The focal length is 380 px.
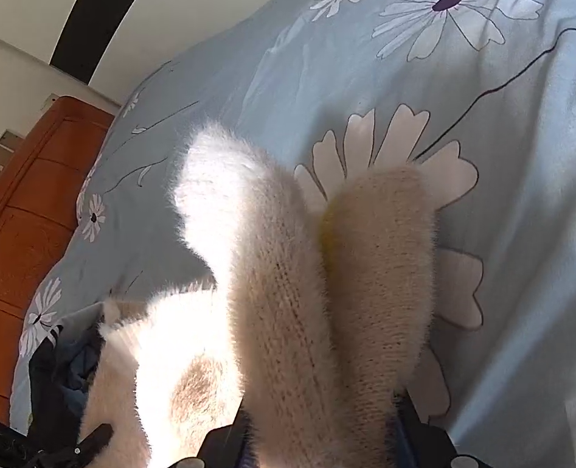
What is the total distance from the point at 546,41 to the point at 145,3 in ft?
5.875

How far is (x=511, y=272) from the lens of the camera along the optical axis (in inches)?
5.03

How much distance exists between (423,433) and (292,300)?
5.7 centimetres

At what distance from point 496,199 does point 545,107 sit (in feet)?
0.193

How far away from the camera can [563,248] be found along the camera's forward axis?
11.3 centimetres

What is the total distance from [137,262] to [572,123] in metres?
0.795

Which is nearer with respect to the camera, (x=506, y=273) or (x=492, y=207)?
(x=506, y=273)

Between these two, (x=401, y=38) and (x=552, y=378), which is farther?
(x=401, y=38)

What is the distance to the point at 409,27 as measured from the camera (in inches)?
12.63

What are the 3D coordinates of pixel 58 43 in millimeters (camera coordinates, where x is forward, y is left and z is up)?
(1546, 1245, 1088)

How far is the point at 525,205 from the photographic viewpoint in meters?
0.135

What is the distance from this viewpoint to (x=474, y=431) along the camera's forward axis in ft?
0.355

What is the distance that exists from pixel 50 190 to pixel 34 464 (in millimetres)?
1342

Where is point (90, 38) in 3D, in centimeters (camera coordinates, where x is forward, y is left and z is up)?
(154.8, 102.8, 105.6)

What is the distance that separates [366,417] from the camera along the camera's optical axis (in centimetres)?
10.0

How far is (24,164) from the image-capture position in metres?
1.262

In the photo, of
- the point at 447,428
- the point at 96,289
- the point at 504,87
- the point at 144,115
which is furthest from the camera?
the point at 144,115

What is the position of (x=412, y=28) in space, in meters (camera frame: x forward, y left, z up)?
(0.313, -0.114, 0.208)

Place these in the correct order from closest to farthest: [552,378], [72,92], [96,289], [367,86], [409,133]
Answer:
[552,378], [409,133], [367,86], [96,289], [72,92]

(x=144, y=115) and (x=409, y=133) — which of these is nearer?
(x=409, y=133)

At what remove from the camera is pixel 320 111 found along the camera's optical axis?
0.370 m

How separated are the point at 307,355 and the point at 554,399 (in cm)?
8.5

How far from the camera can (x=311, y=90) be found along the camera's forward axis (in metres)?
0.426
